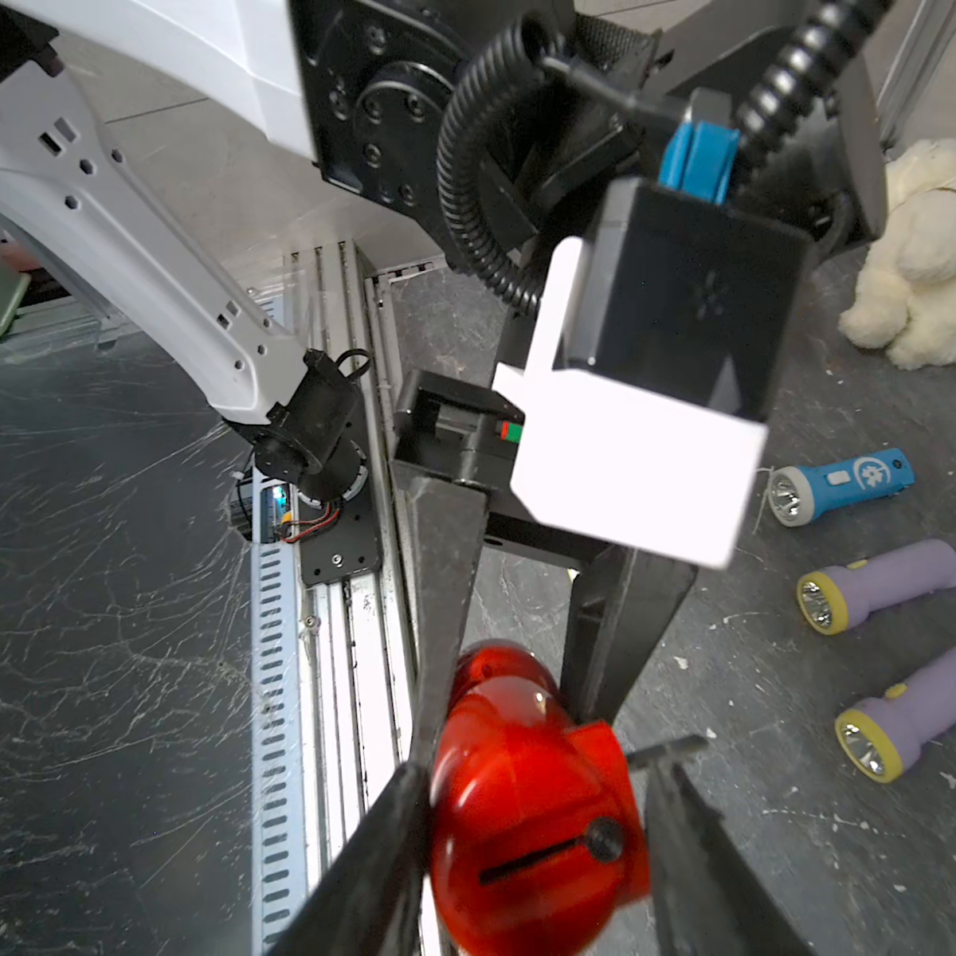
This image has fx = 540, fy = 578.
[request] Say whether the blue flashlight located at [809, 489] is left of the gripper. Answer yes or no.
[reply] no
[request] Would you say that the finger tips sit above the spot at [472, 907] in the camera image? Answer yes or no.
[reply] yes
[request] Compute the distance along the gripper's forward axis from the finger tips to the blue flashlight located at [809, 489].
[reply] 0.331 m
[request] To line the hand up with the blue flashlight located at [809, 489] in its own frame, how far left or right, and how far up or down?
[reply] right: 0.215 m, down: 0.117 m
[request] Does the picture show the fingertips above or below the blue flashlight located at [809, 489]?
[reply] below
